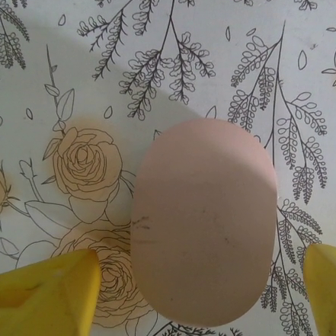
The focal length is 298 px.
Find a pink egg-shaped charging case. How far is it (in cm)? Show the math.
Location: (205, 222)
Endpoints: (131, 214), (275, 230)
Size in pixels = √((275 − 131)² + (230 − 214)²) = 145 px
Real size ≈ 4.0 cm
Distance = focal length × real size / size in pixels = 298 × 4.0 / 145 = 8.2 cm
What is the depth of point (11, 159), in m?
0.11
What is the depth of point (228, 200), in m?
0.08
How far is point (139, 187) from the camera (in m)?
0.08
